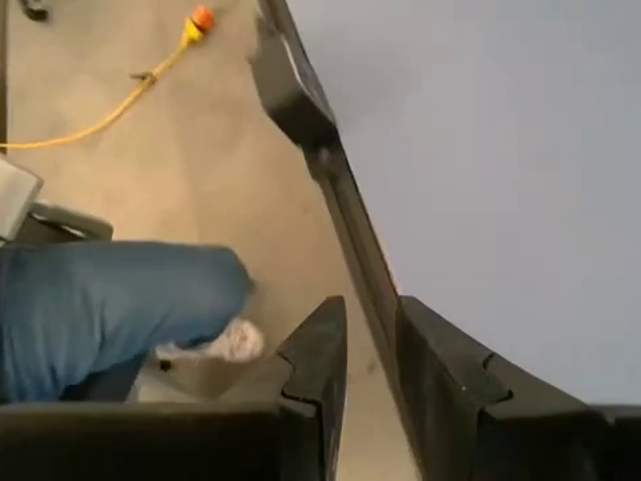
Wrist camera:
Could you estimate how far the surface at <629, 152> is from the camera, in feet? 0.6 feet
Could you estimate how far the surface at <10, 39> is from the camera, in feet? 7.3 feet
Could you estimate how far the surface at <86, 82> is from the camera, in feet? 6.1 feet
